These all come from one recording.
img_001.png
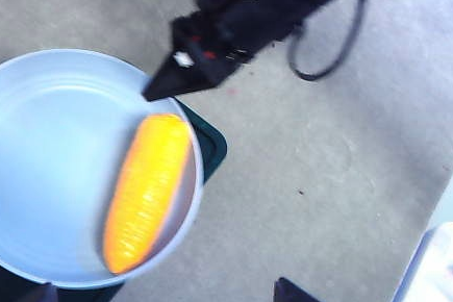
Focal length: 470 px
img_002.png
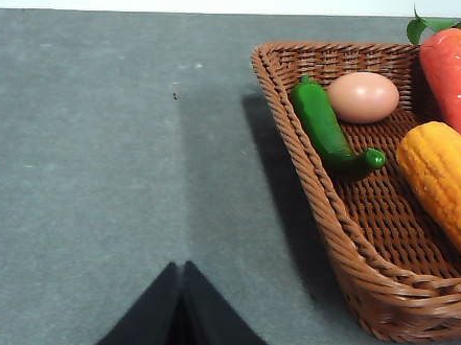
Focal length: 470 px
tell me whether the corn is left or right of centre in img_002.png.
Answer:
right
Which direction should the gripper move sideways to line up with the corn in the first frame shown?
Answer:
left
